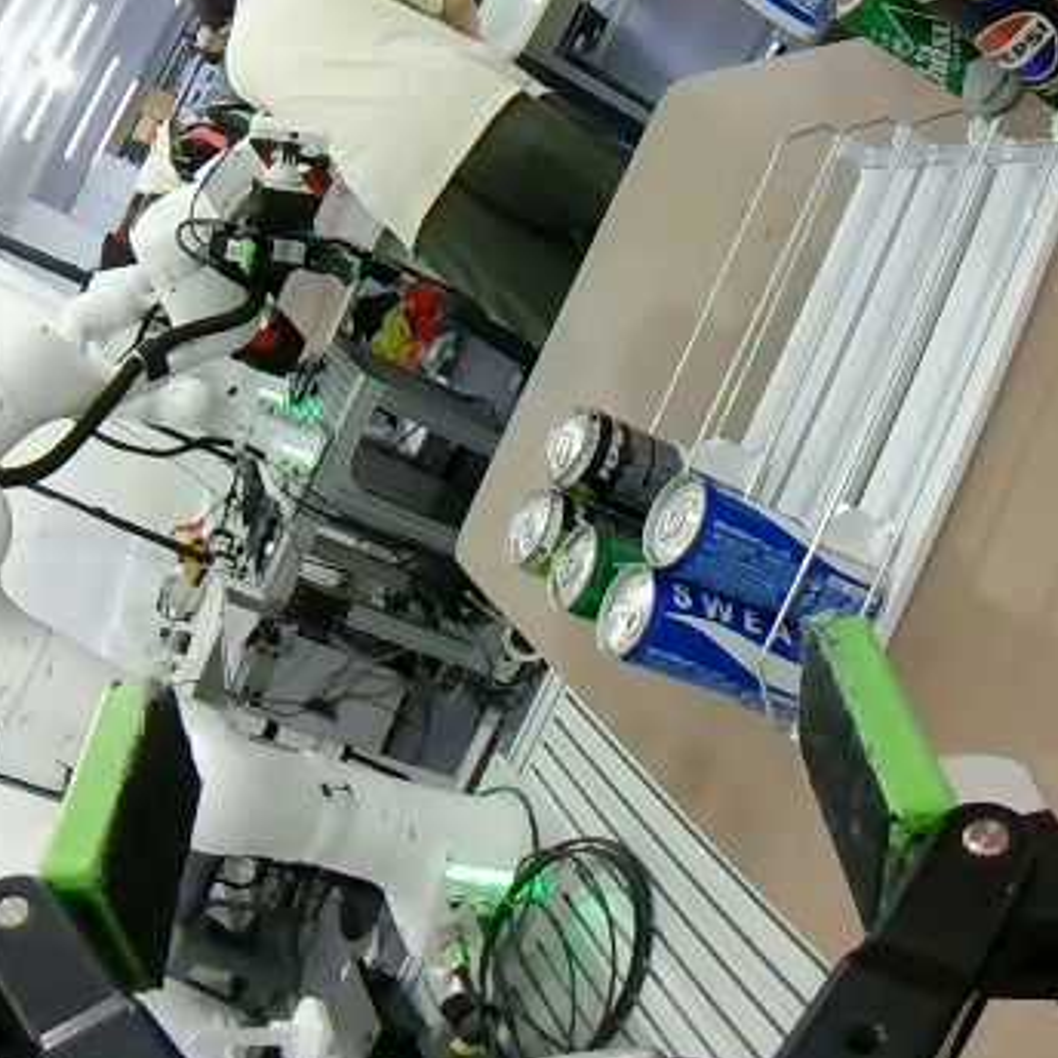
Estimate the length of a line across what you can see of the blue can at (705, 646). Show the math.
Physical size ≈ 4.8 cm
Edge pixels: (691, 683), (723, 599)
Size in pixels = √((723 - 691)² + (683 - 599)²) = 90 px
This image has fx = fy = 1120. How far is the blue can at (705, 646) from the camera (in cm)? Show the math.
Depth = focal length · physical size / size in pixels = 1120 · 4.8 / 90 = 59.7 cm
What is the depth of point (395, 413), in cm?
294.8
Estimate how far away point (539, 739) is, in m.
1.164
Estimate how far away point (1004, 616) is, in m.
0.525
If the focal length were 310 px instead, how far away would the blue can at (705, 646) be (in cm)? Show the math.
Depth = focal length · physical size / size in pixels = 310 · 4.8 / 90 = 16.5 cm
